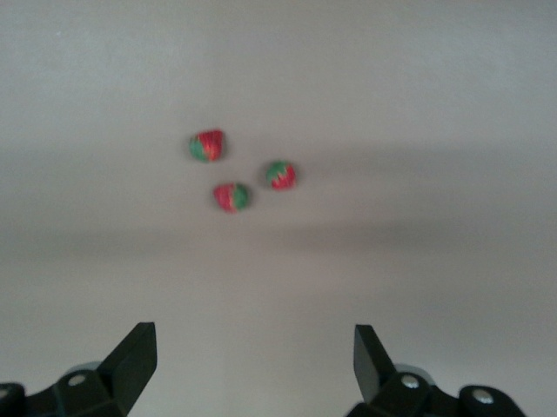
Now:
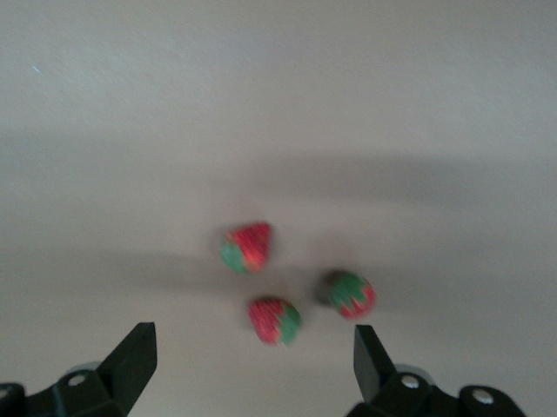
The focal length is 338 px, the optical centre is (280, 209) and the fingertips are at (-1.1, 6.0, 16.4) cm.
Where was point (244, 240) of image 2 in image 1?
[203, 139]
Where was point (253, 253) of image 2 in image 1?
[211, 146]
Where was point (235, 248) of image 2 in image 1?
[198, 143]
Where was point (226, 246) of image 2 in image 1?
[192, 143]
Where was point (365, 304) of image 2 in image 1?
[287, 177]
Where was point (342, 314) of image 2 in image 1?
[273, 185]
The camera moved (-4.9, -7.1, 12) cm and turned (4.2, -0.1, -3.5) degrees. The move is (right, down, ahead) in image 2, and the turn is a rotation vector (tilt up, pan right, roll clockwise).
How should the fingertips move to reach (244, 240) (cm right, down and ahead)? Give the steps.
In image 1: (203, 139)
Lens distortion: small
Corrected for the turn = (203, 139) rotated by (-4.2, 0.1, 3.5) degrees = (208, 160)
Shift in y = 160 - 240 = -80 px
Pixels from centre = 160 - 209 = -49 px
Depth = (focal length × move down - pixels from centre × move ahead) / shift = (338 × (-7.1) - (-49) × 12) / (-80) = (-2399.8 - (-588)) / (-80) = -1811.8 / (-80) = 22.6 cm
Right of the camera = (x - centre x) × depth / focal length = (244 - 280) × 22.6 / 338 = -2.4 cm
Down from the camera = (y - centre y) × depth / focal length = (240 - 209) × 22.6 / 338 = 2.1 cm
Offset = (right, down, depth) - fingertips = (-2.4, 2.1, 22.6) - (-1.1, 6.0, 16.4) = (-1.3, -3.9, 6.2) cm
Between the fingers? no
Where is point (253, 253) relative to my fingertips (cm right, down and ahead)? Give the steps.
In image 1: (211, 146)
Lens distortion: small
Corrected for the turn = (211, 146) rotated by (-4.2, 0.1, 3.5) degrees = (216, 167)
Shift in y = 167 - 253 = -86 px
Pixels from centre = 167 - 209 = -42 px
Depth = (focal length × move down - pixels from centre × move ahead) / shift = (338 × (-7.1) - (-42) × 12) / (-86) = (-2399.8 - (-504)) / (-86) = -1895.8 / (-86) = 22.0 cm
Right of the camera = (x - centre x) × depth / focal length = (253 - 280) × 22.0 / 338 = -1.8 cm
Down from the camera = (y - centre y) × depth / focal length = (253 - 209) × 22.0 / 338 = 2.9 cm
Offset = (right, down, depth) - fingertips = (-1.8, 2.9, 22.0) - (-1.1, 6.0, 16.4) = (-0.7, -3.1, 5.6) cm
Between the fingers? no
